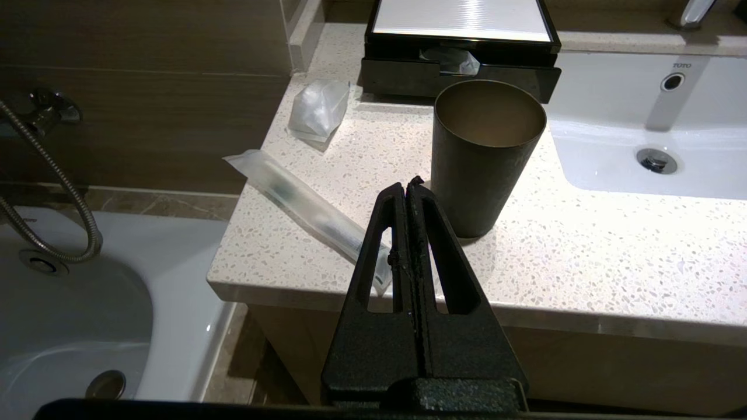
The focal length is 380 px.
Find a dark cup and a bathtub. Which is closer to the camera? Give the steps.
Dark cup: pixel (484, 151), depth ≈ 24.0 cm
Bathtub: pixel (87, 326), depth ≈ 86.5 cm
Comparison: 24.0 < 86.5
Closer to the camera: dark cup
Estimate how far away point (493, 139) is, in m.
0.305
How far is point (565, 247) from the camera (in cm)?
32.0
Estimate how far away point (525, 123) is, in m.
0.275
